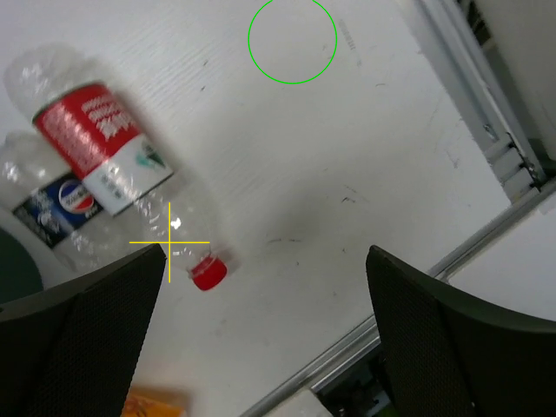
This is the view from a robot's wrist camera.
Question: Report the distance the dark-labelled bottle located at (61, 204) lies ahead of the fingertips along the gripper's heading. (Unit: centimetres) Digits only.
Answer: 9.1

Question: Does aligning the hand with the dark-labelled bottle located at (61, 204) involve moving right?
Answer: no

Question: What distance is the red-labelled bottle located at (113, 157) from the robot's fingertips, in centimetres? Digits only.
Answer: 16.7

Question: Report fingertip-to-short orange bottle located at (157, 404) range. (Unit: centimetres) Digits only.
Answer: 30.7

